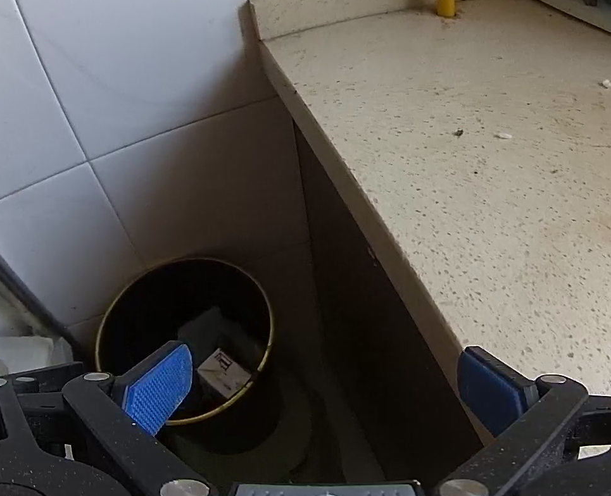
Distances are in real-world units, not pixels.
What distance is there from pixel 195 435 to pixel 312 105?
1.380 feet

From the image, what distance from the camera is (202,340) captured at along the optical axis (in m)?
0.630

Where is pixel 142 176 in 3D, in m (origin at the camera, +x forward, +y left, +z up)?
(0.482, 0.175, 0.077)

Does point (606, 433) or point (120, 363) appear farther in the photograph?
point (120, 363)

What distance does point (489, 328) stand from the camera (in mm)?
198

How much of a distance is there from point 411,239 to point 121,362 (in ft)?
1.500

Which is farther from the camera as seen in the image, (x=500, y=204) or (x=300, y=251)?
(x=300, y=251)

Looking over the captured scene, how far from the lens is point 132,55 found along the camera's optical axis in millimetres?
383

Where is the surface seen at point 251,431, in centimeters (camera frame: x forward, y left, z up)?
(59.3, 7.3, -24.4)

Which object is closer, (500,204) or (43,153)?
(500,204)

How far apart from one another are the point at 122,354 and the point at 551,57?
58.2 centimetres

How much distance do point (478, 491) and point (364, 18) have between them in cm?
44.0

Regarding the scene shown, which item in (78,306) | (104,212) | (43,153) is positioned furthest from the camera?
(78,306)

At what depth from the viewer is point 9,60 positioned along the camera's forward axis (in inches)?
13.21

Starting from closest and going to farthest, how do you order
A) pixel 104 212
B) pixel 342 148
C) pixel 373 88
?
pixel 342 148
pixel 373 88
pixel 104 212

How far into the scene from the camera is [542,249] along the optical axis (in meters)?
0.222

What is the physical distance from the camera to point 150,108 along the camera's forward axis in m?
0.429

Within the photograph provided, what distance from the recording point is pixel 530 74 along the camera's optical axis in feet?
1.078

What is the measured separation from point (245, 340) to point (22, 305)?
299 mm

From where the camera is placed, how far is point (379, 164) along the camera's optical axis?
276mm

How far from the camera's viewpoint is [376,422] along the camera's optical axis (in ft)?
2.132

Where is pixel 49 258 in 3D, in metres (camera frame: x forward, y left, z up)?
(0.507, 0.307, -0.013)

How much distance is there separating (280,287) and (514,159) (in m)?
0.481
